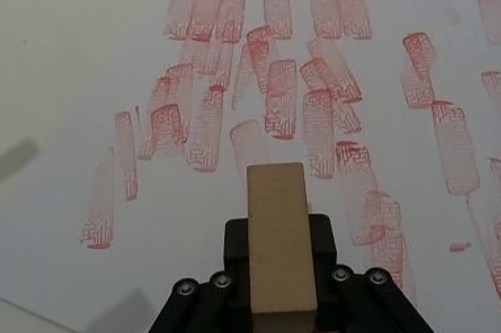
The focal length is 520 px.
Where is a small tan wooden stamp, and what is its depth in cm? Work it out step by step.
Pixel: (278, 223)
Endpoints: (248, 250), (311, 247)
Apparent span = √((311 - 248)² + (250 - 247)²) = 63 px
Physical span ≈ 1.9 cm
Distance = focal length × physical span / apparent span = 520 × 1.9 / 63 = 15.7 cm
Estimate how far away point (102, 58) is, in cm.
22.6
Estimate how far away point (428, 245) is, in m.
0.183
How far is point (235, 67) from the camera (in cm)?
22.0
